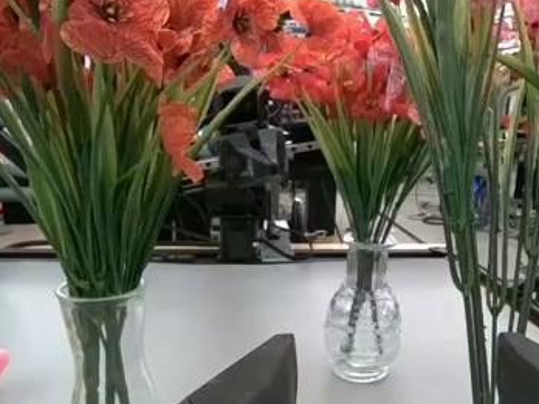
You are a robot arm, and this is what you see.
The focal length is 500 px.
### vertical distance from gripper axis to the red flower at pixel <177, 115> (tool frame)? No need to be exact.
up 4 cm

### would 5.7 cm of forward travel leave the gripper short of the red flower at pixel <177, 115>
Yes or no?
yes

### do i go right to grab the red flower at pixel <177, 115>? Yes or no?
no

